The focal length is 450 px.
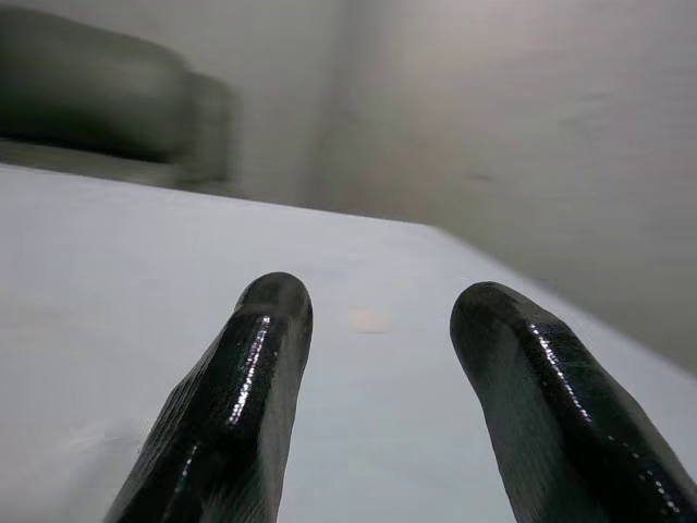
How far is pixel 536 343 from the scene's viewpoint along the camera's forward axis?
7.1 cm

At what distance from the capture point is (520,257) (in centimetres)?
92.6

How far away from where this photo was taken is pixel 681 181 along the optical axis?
78.9cm

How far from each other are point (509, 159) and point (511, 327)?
3.176 feet

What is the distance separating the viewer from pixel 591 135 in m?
0.834

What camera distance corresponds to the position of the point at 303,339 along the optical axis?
3.57 inches

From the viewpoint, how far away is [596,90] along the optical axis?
832 millimetres

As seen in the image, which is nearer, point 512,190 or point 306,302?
point 306,302

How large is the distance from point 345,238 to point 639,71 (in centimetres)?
61.6

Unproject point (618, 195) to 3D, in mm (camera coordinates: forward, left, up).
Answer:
(816, -492, 122)

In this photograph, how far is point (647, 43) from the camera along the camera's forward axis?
0.797 meters

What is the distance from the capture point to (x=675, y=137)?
788 millimetres

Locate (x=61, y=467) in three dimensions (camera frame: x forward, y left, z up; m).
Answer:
(0.212, 0.140, -0.099)

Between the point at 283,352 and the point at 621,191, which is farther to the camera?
the point at 621,191

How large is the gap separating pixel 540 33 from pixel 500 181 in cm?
30.9

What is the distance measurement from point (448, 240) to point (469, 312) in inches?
29.33

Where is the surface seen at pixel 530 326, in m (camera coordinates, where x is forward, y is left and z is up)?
(0.074, -0.030, -0.011)

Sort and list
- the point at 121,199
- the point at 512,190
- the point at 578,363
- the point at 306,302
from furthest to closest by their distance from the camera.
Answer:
the point at 512,190 > the point at 121,199 > the point at 306,302 > the point at 578,363

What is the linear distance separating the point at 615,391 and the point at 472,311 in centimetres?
3.4

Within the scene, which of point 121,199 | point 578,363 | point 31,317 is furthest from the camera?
point 121,199

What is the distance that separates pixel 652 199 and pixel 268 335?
930 millimetres

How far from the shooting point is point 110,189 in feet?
2.709

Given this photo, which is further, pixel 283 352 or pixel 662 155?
pixel 662 155
